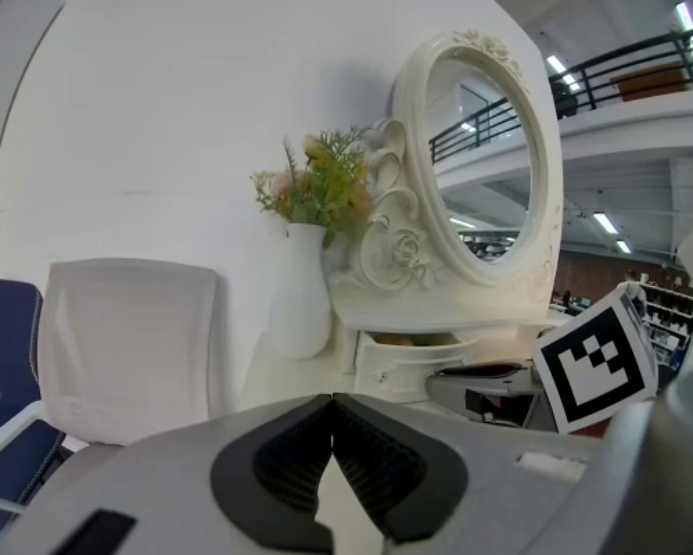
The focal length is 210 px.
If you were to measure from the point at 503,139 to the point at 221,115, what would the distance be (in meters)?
3.610

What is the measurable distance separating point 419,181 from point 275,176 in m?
0.247

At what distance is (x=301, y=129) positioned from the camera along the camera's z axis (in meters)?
0.328

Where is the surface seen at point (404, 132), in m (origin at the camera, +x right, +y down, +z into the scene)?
(0.104, -0.258, 0.328)

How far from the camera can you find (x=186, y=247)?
31.7 cm

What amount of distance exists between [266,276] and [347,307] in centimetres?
15.6

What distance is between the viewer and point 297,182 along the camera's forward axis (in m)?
0.258

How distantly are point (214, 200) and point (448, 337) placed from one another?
17.70 inches

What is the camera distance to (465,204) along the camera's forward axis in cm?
362.6

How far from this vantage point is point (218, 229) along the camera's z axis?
32.9cm

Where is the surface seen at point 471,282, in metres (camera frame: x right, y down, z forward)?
(0.282, 0.009, 0.435)

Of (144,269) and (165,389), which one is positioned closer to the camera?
(165,389)

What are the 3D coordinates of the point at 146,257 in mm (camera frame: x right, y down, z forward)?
(-372, -42, 294)

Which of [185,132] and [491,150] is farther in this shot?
[491,150]

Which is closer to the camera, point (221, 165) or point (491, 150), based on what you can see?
point (221, 165)

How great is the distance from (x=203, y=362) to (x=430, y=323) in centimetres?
33.6

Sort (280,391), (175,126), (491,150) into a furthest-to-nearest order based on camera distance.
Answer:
(491,150)
(175,126)
(280,391)

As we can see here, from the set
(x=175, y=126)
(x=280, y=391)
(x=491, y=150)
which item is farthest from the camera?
(x=491, y=150)

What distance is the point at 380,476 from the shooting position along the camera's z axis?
0.204 ft

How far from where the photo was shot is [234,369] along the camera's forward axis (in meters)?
0.348

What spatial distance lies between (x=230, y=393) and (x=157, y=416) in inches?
5.59

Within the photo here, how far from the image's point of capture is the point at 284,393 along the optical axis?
0.231m

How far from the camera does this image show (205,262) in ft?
1.083
